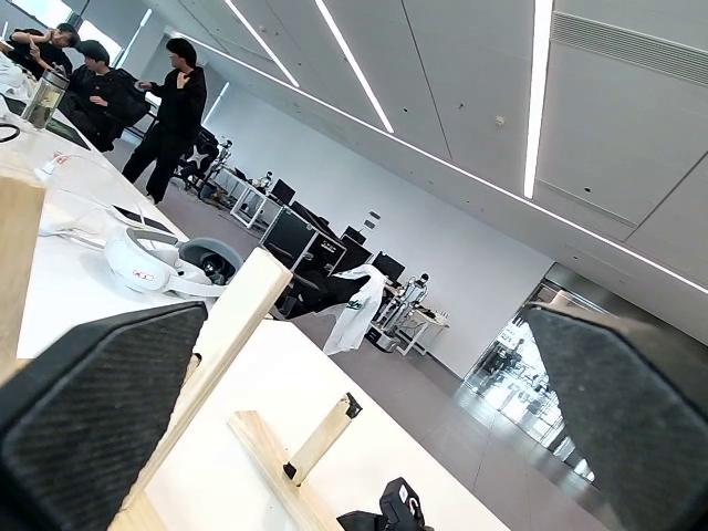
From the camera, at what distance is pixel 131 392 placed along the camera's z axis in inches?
2.40

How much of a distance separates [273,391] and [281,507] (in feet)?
0.70

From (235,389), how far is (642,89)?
2.71m

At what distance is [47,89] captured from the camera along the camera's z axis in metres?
1.02

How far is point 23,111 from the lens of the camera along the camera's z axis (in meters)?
1.03

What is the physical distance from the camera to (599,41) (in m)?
1.87

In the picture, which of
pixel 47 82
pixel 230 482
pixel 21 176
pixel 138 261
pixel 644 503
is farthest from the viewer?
pixel 47 82

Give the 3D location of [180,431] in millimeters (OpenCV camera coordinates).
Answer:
(-137, 108, 255)

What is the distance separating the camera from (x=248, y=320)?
10.19 inches

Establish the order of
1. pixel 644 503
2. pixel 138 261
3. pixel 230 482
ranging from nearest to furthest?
1. pixel 644 503
2. pixel 230 482
3. pixel 138 261

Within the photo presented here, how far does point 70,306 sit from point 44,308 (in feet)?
0.10

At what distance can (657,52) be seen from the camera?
171.2cm

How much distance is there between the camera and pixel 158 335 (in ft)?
0.22

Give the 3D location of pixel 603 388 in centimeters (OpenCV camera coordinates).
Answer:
(4.5, 1.9, 6.3)

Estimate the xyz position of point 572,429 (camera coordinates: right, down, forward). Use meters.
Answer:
(0.045, 0.030, 0.072)

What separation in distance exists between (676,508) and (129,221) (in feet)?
3.30

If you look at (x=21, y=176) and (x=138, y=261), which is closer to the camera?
(x=21, y=176)

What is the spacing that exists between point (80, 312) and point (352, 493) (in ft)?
1.43

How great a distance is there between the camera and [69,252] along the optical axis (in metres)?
0.56

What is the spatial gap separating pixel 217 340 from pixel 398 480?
22.8cm

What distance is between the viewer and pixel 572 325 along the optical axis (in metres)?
0.07

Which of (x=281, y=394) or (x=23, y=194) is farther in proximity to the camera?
(x=281, y=394)

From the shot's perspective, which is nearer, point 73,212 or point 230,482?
point 230,482
